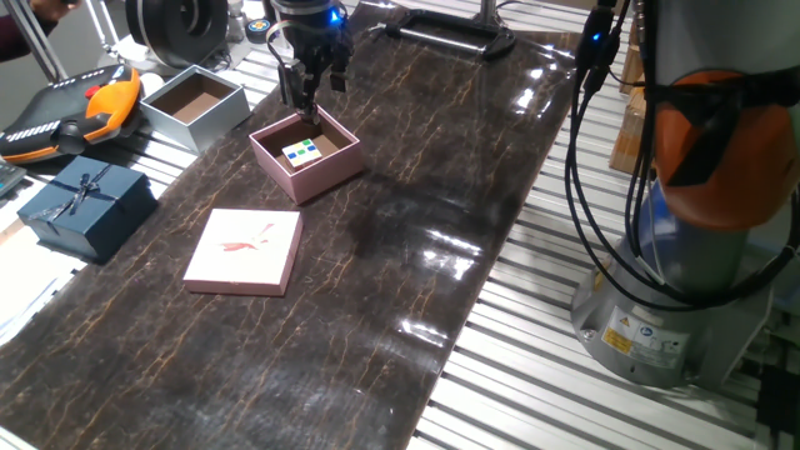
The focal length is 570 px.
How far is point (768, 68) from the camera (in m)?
0.443
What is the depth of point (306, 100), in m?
0.772
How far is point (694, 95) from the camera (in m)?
0.471
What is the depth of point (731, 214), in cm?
48.8
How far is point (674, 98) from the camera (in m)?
0.484
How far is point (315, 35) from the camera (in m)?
0.719
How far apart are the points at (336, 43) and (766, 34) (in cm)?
55.4
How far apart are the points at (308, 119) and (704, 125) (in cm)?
50.3
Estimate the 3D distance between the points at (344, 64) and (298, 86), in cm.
11.4
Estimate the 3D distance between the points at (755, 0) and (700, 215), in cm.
17.5
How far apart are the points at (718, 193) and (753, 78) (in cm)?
9.5
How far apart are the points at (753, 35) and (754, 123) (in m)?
0.067
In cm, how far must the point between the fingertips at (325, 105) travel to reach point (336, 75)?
4.9
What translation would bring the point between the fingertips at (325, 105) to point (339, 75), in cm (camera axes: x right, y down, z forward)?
2.0, -4.5, 0.4
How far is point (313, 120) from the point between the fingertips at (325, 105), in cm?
5.0
